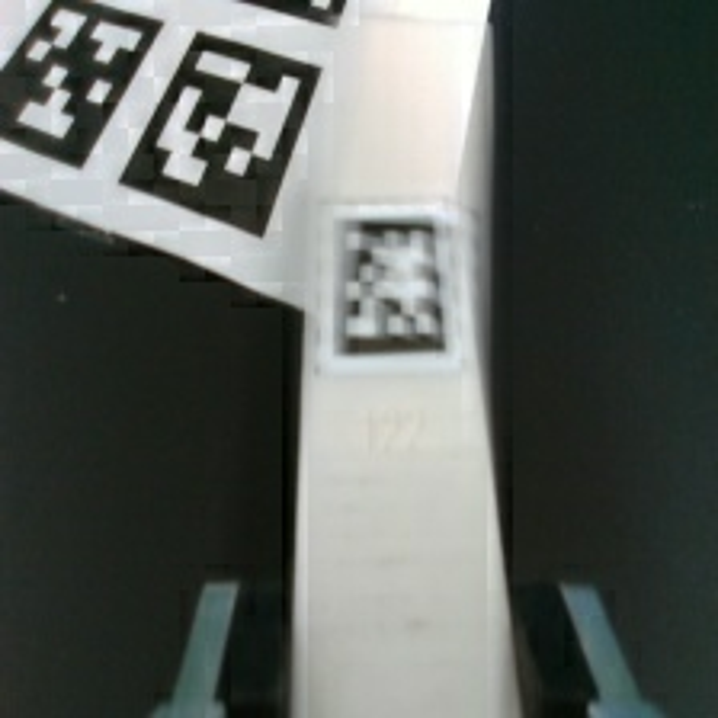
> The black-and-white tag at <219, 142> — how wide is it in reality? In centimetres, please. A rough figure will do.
5
